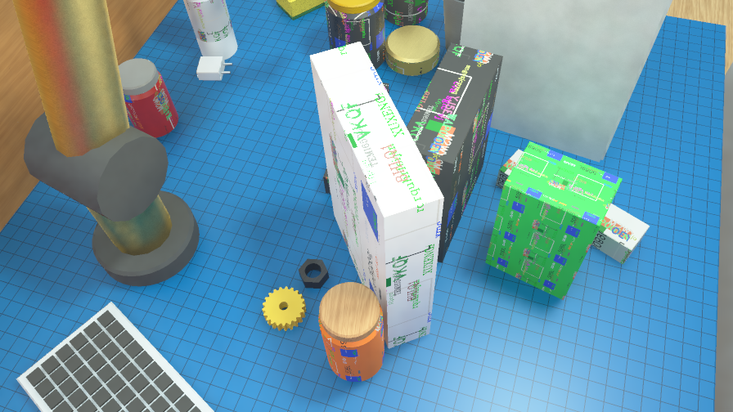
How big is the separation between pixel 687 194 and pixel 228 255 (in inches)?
24.02

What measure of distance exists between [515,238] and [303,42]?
520 mm

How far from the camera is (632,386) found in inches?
27.33

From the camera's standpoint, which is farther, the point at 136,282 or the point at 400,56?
the point at 400,56

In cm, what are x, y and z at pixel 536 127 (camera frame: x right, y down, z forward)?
(23.6, -11.0, 87.1)

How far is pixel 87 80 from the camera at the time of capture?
0.578m

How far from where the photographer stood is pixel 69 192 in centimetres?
65.0

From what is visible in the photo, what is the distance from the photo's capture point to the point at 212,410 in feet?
2.249

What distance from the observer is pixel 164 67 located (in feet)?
3.322

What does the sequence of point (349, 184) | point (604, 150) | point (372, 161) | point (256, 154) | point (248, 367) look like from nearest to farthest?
point (372, 161) → point (349, 184) → point (248, 367) → point (604, 150) → point (256, 154)

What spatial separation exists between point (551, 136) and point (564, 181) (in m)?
0.241

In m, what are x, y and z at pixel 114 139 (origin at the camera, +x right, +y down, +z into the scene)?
(-0.253, -0.067, 0.631)

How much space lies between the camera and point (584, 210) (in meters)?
0.627

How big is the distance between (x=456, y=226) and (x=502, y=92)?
0.196m

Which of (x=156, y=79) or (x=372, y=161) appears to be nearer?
(x=372, y=161)

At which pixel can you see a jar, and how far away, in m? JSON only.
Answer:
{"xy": [147, 98], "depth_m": 0.859}

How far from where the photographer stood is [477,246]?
80.2 centimetres

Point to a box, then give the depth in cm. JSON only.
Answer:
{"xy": [456, 128], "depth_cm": 64.7}

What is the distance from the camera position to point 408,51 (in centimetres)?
95.9
